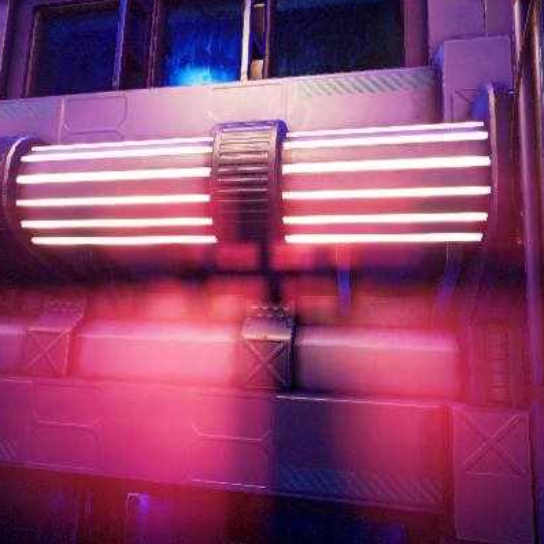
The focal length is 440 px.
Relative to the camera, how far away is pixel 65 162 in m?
2.99

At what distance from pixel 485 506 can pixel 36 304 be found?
151 inches

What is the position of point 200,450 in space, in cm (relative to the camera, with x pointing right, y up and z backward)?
(-50, -124, -305)

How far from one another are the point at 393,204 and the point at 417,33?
2.13m

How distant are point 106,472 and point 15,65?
13.6ft

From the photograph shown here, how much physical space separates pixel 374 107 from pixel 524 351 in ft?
6.37

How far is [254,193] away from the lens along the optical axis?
260 centimetres

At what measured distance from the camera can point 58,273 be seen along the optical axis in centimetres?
346

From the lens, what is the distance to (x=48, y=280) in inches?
141

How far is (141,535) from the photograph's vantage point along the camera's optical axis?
3747 millimetres

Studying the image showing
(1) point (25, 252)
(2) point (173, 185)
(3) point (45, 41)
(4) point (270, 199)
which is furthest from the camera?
(3) point (45, 41)

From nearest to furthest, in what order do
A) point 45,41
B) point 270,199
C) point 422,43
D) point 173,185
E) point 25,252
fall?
point 270,199 → point 173,185 → point 25,252 → point 422,43 → point 45,41

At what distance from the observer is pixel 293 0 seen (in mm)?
4252

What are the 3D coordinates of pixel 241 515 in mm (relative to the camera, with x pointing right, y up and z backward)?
(-235, -1883, -3380)

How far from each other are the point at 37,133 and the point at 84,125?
44 cm

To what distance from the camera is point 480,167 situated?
8.07 feet

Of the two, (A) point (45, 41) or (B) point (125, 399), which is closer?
(B) point (125, 399)

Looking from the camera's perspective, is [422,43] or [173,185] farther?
[422,43]

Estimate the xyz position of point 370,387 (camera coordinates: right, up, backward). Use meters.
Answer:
(0.71, -0.83, -3.18)

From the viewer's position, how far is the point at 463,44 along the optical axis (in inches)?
118

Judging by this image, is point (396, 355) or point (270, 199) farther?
point (396, 355)

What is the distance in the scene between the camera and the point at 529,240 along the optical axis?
194 cm

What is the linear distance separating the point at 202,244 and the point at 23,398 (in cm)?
188
